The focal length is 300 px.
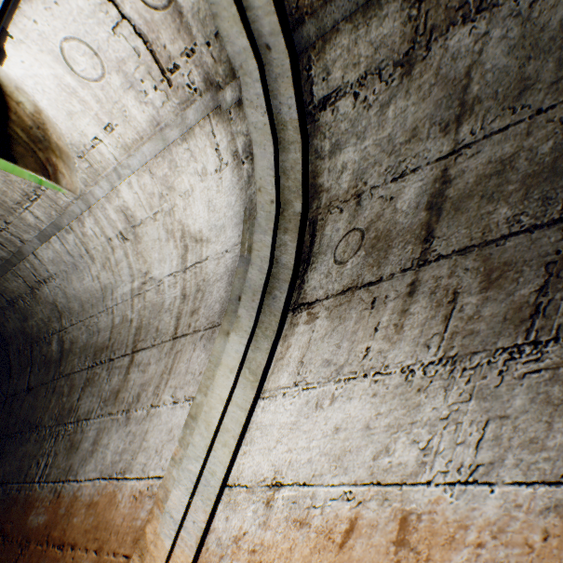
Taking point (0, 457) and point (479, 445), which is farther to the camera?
point (0, 457)

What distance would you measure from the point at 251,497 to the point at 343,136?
1.20 m

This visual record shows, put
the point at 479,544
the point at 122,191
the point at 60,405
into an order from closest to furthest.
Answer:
the point at 479,544
the point at 122,191
the point at 60,405

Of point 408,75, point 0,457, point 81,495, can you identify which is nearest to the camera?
point 408,75

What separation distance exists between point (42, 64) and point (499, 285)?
140 centimetres

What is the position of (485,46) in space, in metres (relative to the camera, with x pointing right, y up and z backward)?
(0.50, 0.58, -0.73)

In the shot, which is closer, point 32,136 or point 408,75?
point 32,136

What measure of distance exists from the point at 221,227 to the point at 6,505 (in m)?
2.24

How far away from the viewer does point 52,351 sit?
1860 millimetres

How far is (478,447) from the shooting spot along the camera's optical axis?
0.74 m

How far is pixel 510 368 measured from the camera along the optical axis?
2.42 ft

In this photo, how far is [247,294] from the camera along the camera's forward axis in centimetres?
110

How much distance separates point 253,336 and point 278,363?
13cm

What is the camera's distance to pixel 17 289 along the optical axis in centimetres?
172

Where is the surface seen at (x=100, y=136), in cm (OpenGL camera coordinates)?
(-64, 51, -103)

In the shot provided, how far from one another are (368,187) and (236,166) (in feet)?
1.52

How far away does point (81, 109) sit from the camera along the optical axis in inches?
37.6

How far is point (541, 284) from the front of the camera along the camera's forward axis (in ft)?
2.43

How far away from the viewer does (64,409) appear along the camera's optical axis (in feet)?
5.68

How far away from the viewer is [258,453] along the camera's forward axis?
3.38 feet

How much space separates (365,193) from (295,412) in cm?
75

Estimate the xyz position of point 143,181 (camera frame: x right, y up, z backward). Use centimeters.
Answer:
(-54, 39, -115)

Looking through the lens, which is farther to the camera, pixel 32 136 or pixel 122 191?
pixel 122 191
